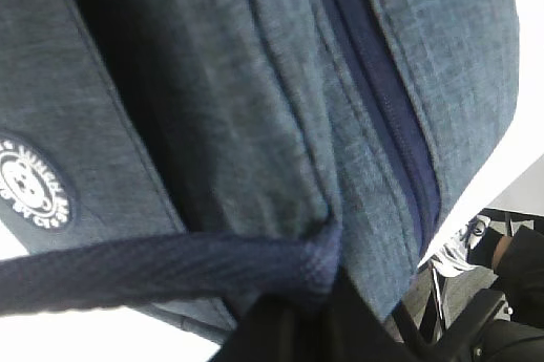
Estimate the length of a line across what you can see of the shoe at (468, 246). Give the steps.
Real size: about 14.7 cm
Endpoints: (441, 274), (487, 228)
Apparent size = sqrt((487 - 441)^2 + (274 - 228)^2) = 65 px
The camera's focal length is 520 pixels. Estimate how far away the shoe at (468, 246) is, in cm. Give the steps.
Depth = focal length * real size / apparent size = 520 * 14.7 / 65 = 117.6 cm
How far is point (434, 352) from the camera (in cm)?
48.0
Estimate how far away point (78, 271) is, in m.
0.10
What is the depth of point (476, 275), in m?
1.20
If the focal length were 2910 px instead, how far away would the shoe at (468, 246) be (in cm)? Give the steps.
Depth = focal length * real size / apparent size = 2910 * 14.7 / 65 = 658.1 cm
